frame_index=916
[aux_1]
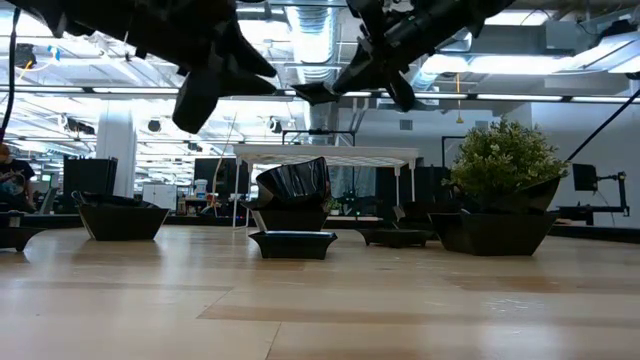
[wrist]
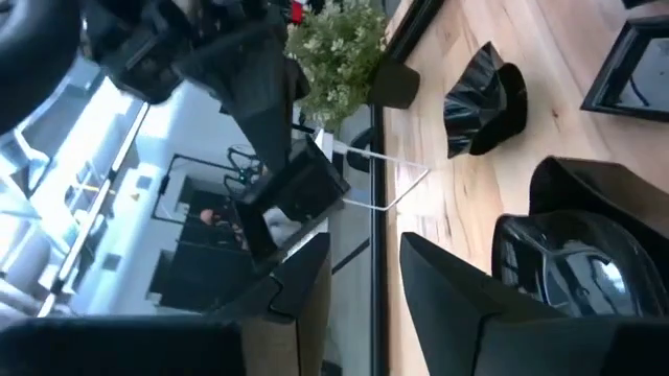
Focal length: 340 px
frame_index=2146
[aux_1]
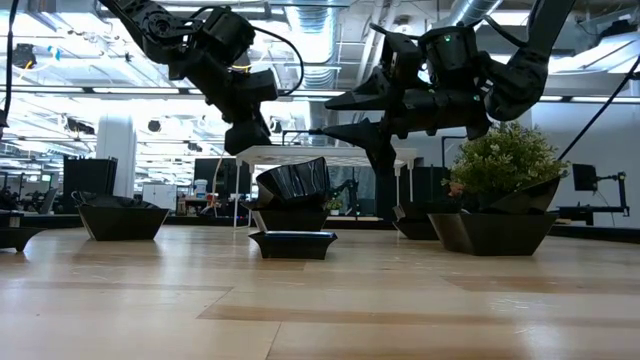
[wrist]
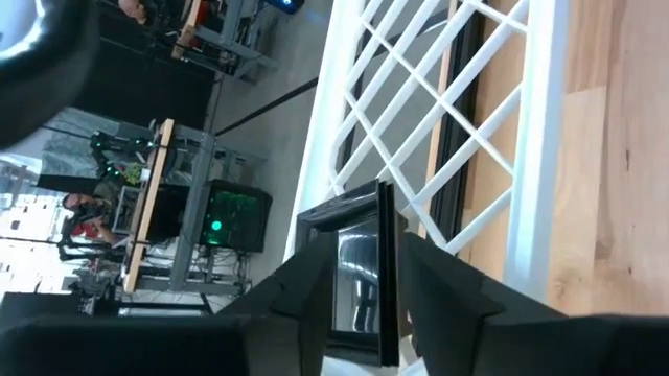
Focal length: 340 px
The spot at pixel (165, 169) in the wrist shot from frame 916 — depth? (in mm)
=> 3640
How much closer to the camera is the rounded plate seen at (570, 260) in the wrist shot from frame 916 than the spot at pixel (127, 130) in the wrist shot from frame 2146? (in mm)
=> 3291
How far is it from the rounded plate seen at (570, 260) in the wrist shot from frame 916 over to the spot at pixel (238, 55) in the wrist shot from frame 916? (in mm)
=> 214
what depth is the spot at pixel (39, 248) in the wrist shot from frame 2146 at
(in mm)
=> 3188
